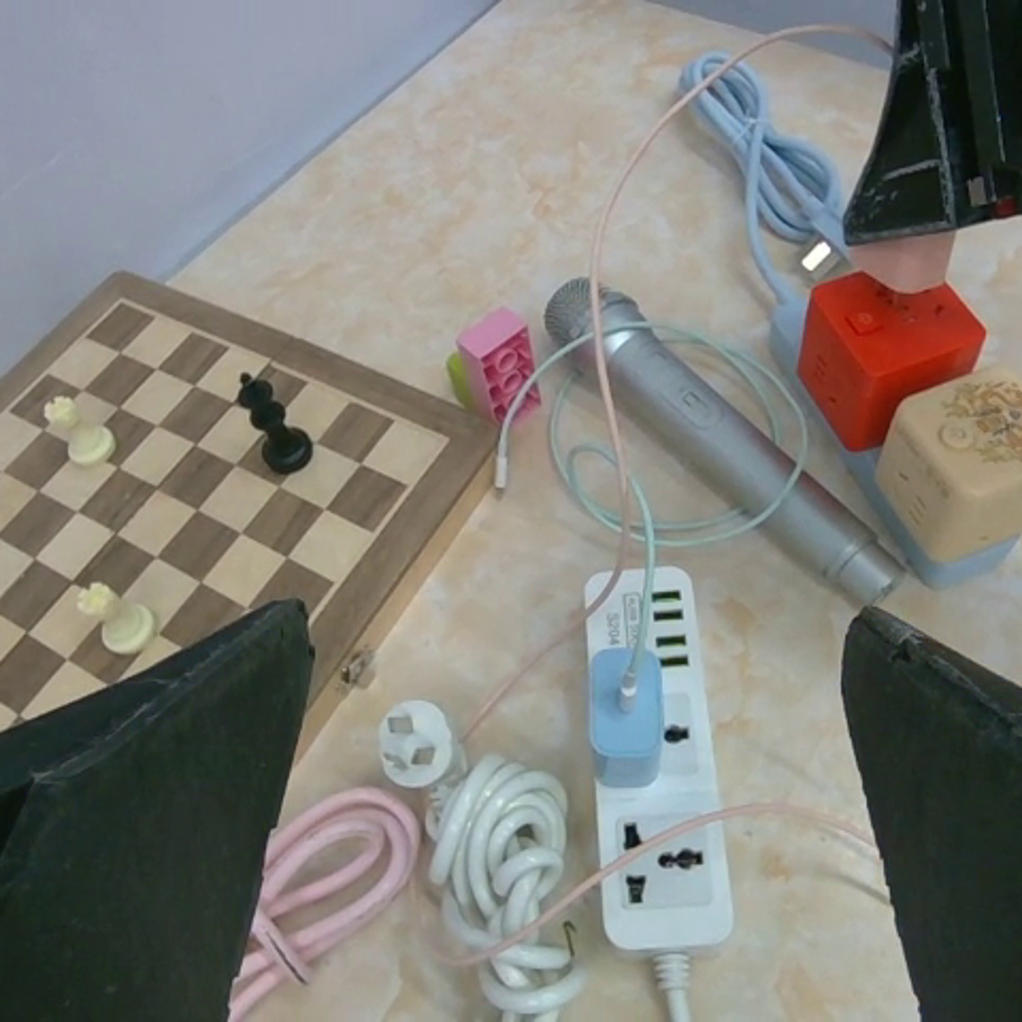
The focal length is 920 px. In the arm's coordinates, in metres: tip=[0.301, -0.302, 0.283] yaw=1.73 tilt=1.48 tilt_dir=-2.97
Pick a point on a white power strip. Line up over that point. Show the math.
White power strip: at (667, 895)
Spot straight below the gripper: (639, 922)
Offset right in the image ~ 0.012 m
Offset up in the image ~ 0.009 m
Image right, in the arm's axes = (cos(yaw), sin(yaw)) = (cos(1.73), sin(1.73)) = (-0.159, 0.987)
Image up, in the arm's axes = (-sin(yaw), cos(yaw)) = (-0.987, -0.159)
Move = offset right * image right + offset up * image up = 0.012 * (-0.159, 0.987) + 0.009 * (-0.987, -0.159) = (-0.011, 0.010) m
Goal = tip + move = (0.301, -0.302) + (-0.011, 0.010) = (0.290, -0.292) m
Distance to move = sqrt((-0.011)**2 + 0.010**2) = 0.015 m
Already lined up (within 0.02 m)? 0.015 < 0.02, so yes
